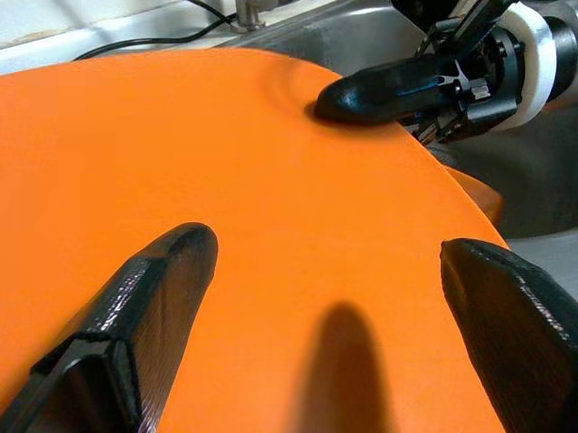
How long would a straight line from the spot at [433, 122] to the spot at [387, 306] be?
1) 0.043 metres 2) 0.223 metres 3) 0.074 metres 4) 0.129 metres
4
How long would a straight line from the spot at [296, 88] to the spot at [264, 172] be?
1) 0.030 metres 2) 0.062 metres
2
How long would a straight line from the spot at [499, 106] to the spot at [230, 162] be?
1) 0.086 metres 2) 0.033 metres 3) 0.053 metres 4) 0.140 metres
4
